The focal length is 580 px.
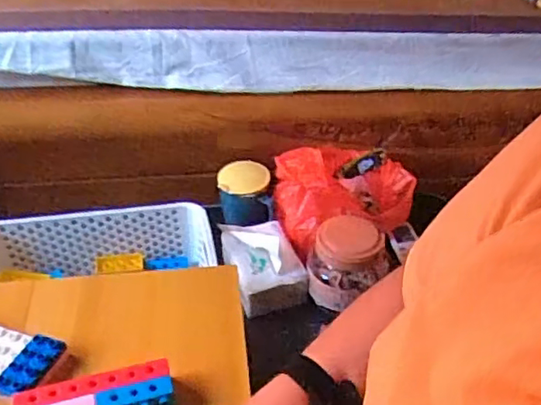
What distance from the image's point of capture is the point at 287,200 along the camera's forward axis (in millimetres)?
911

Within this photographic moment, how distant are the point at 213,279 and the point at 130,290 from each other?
0.286 ft

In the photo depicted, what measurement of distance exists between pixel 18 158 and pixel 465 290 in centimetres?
89.0

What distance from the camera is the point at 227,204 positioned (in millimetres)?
1063

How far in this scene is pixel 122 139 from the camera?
3.210 feet

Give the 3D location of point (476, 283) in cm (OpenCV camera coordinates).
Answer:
(9.6, 3.8, 26.0)

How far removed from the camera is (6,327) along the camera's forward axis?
2.000 ft

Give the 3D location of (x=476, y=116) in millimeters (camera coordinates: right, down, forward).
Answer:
(371, -155, 1031)

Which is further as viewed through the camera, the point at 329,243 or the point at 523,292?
the point at 329,243

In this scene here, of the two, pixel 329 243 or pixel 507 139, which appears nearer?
pixel 329 243

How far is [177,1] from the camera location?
1061 millimetres

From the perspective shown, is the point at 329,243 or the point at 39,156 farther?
the point at 39,156

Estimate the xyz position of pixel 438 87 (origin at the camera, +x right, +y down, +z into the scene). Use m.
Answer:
(0.297, -0.203, 1.023)

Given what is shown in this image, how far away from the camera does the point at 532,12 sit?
1.060 m

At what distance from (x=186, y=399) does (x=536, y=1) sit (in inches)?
37.70

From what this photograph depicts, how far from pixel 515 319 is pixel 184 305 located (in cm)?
44.4

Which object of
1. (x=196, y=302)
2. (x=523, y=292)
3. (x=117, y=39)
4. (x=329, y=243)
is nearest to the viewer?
(x=523, y=292)

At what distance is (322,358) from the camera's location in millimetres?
416

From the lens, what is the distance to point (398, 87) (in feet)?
3.318

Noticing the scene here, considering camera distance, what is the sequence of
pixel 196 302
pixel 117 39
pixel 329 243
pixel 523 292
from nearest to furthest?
pixel 523 292, pixel 196 302, pixel 329 243, pixel 117 39

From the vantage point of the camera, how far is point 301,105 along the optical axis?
1.001 meters

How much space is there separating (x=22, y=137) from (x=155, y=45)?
0.826ft

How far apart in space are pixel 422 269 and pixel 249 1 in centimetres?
83.4
